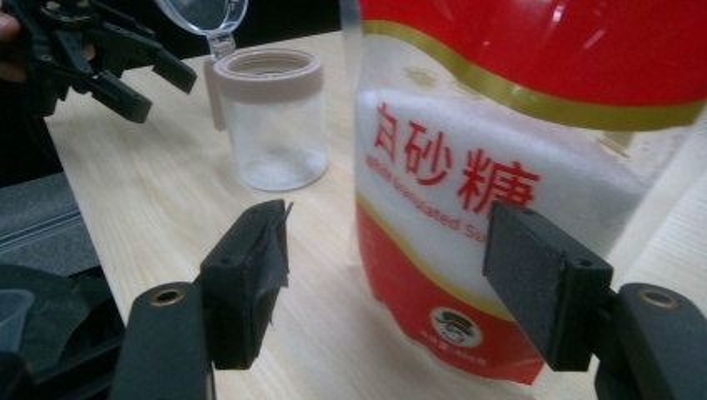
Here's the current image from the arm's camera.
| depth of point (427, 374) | 174 millimeters |
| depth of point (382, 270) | 176 millimeters |
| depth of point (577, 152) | 96 millimeters |
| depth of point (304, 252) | 241 millimeters |
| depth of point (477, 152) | 110 millimeters |
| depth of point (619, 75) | 85 millimeters |
